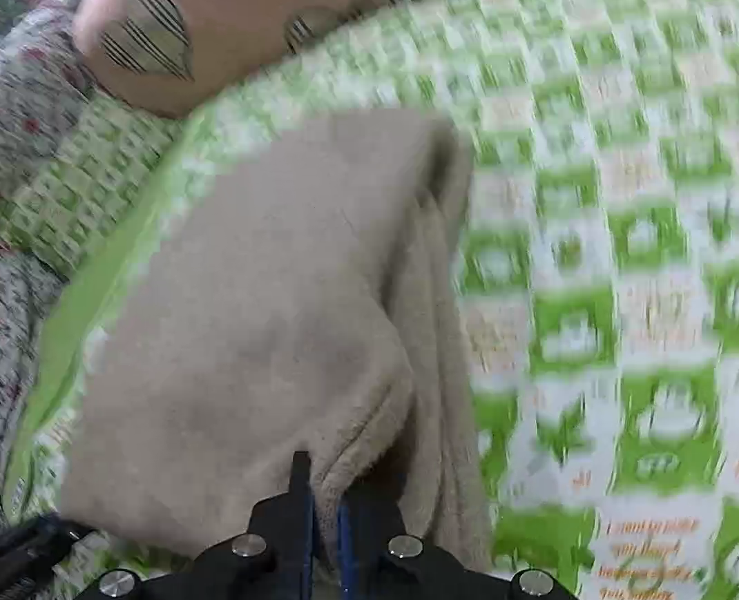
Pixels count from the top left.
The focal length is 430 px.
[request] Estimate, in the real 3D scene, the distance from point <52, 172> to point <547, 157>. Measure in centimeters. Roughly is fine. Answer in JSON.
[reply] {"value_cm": 74}
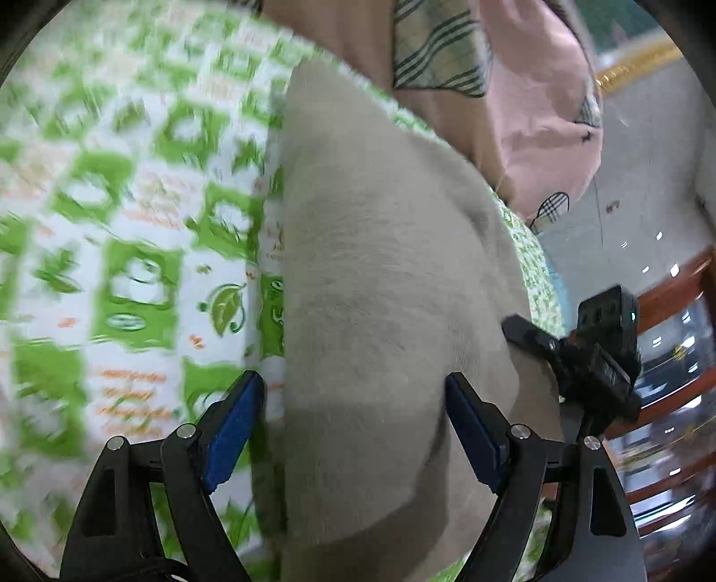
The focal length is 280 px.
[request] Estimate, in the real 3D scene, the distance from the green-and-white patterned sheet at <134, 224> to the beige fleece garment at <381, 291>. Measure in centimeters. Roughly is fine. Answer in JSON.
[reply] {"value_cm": 11}
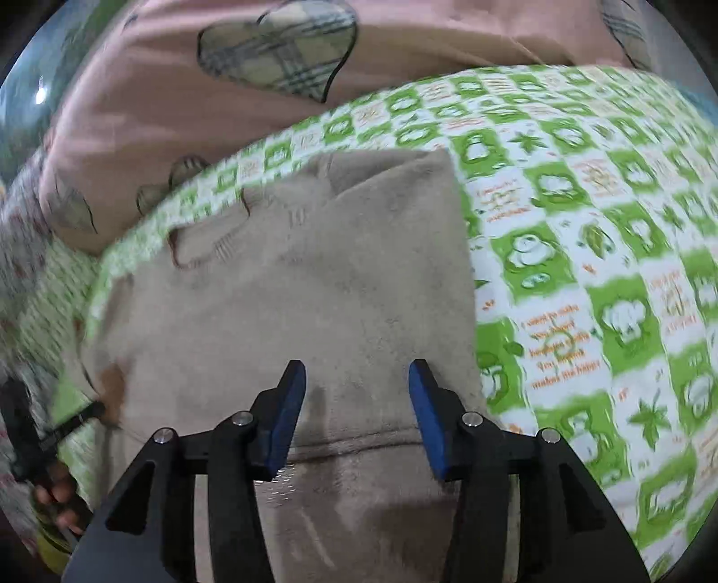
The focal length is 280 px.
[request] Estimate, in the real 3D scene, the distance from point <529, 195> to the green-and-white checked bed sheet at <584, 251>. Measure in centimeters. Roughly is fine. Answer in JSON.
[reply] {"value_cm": 5}
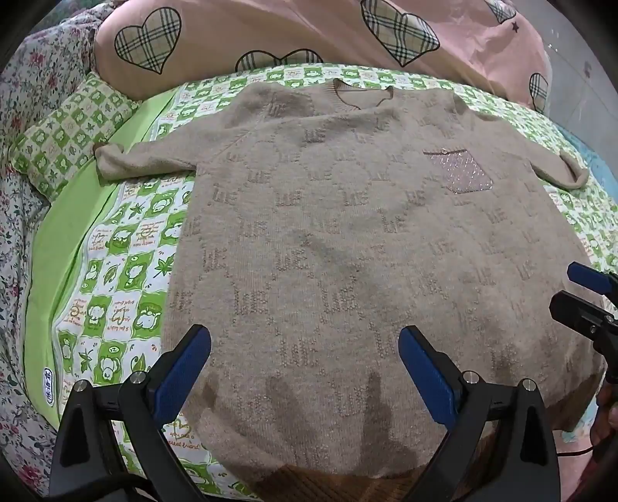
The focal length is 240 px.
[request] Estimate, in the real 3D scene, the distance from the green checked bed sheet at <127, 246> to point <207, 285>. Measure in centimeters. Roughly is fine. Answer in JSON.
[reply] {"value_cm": 13}
